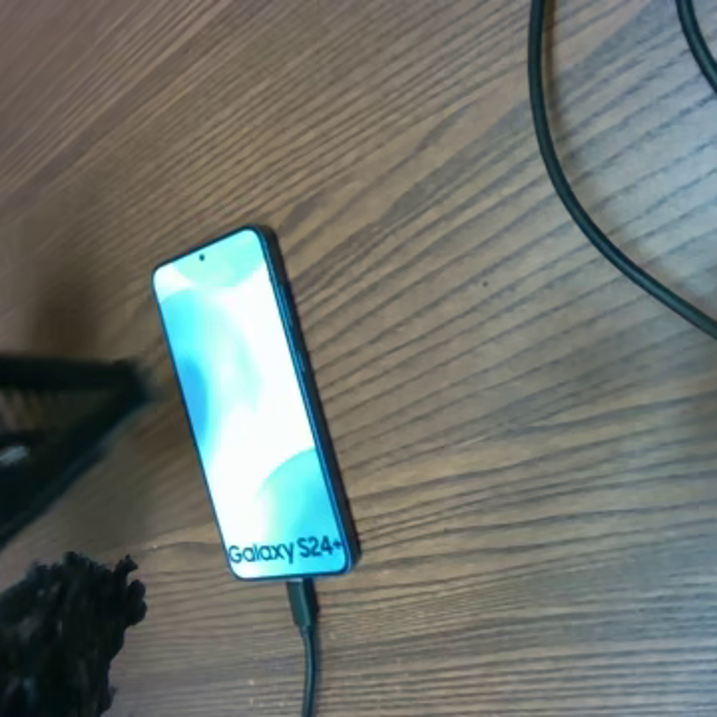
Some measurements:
Q: Looking at this photo, what's the depth of the phone at (230, 315)?
A: 20 cm
B: 29 cm
A: B
Q: Is my end effector aligned on the phone at (230, 315) inside 5 cm?
A: No
B: Yes
A: A
